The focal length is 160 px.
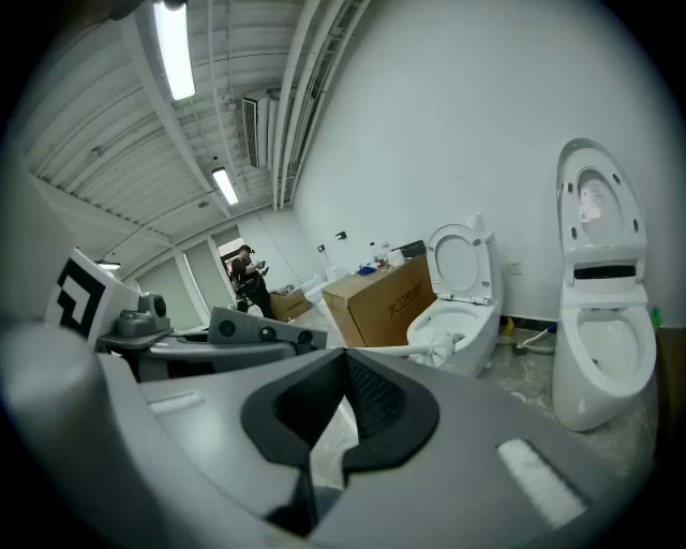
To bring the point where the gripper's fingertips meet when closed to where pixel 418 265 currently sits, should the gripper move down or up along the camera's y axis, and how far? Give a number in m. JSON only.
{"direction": "up", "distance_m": 0.099}

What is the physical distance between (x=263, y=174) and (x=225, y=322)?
11.649ft

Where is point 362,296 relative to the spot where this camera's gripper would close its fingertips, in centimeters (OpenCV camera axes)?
(9.8, 8.8, 80.6)

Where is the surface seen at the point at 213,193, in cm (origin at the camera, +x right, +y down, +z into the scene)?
(-227.0, -133.6, 214.4)

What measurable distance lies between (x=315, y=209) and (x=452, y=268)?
2552 millimetres

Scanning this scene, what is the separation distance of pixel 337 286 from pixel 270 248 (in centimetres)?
337.9

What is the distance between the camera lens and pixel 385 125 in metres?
0.97

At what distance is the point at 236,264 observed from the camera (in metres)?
2.38

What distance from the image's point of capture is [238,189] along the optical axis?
2710 millimetres

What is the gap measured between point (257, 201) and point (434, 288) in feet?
13.87

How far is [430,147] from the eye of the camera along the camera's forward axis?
809mm

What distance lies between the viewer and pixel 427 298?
3.724 feet

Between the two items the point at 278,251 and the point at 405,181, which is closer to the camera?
the point at 405,181

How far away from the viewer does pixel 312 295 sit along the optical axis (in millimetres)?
2460

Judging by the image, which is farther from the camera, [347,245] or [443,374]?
[347,245]

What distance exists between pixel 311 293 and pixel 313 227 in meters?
1.47

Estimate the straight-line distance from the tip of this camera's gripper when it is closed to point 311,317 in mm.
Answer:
2914

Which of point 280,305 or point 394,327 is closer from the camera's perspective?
point 394,327

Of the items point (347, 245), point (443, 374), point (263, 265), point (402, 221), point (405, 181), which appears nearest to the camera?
point (443, 374)

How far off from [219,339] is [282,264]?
4.20m

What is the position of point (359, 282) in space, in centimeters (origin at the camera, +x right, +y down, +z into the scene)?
(8.8, 7.4, 109.8)

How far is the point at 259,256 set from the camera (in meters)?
3.85

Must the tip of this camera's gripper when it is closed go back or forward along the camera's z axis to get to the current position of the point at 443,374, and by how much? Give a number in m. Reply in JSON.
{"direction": "back", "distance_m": 0.040}

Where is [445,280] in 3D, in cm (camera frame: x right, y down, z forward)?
(55.2, 4.9, 82.6)

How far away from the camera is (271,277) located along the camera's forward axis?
3906 mm

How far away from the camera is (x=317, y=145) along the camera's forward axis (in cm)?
181.9

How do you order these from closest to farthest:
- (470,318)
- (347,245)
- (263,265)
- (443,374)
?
(443,374) → (470,318) → (347,245) → (263,265)
